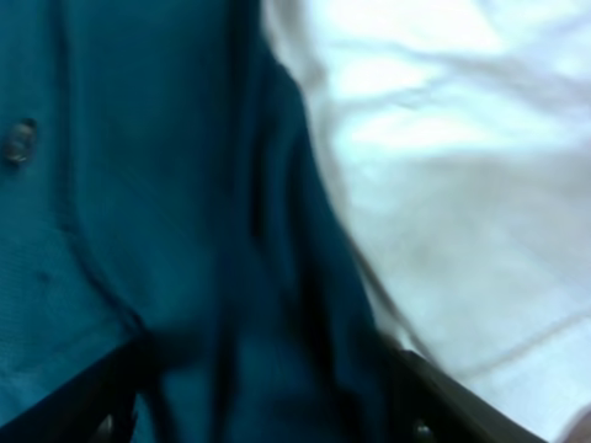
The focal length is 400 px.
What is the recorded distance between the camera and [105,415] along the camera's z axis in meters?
0.075

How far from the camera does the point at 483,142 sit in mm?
108

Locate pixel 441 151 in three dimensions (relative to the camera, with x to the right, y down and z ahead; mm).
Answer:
(38, -18, 108)

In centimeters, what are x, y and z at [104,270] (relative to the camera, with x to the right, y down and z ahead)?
(-5.0, 1.3, 10.2)

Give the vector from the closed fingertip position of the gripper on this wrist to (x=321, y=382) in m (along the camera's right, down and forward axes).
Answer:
(0.013, 0.006, 0.006)

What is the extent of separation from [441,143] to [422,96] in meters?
0.014

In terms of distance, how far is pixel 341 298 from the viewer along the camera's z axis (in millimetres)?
103

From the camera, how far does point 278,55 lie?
0.110 meters

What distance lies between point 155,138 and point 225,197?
2.6 centimetres

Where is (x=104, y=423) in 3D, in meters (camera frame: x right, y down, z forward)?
(-0.037, 0.039, 0.075)

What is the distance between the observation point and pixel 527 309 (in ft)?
0.340

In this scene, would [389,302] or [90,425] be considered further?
[389,302]

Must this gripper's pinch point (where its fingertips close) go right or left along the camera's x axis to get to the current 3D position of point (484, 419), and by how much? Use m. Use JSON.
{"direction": "right", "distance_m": 0.036}

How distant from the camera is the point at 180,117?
4.18 inches

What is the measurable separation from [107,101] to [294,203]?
59 mm

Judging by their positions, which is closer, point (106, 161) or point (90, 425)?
point (90, 425)

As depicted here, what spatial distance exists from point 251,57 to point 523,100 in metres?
0.074

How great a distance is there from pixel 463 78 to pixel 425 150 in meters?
0.023

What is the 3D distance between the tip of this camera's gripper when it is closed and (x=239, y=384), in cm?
1.1

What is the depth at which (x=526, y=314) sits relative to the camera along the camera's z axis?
0.104 metres

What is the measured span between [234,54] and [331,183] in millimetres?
44

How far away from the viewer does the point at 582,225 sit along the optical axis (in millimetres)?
106

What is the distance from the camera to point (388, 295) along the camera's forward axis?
104 millimetres

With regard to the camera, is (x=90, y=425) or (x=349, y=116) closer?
(x=90, y=425)
